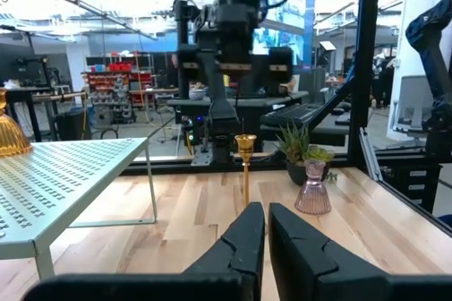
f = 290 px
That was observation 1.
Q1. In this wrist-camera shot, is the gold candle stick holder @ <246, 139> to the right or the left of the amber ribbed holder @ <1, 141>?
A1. right

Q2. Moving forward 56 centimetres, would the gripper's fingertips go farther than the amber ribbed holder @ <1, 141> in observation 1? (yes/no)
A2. yes

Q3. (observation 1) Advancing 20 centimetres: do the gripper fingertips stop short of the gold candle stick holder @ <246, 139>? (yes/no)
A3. yes

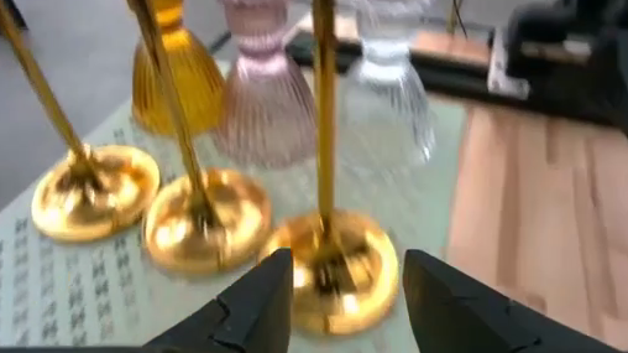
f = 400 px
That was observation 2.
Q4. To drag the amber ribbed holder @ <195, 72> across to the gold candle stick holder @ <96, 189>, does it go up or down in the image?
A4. down

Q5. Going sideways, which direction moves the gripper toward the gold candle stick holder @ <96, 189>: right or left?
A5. left

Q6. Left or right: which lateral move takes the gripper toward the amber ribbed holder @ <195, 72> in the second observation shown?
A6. left

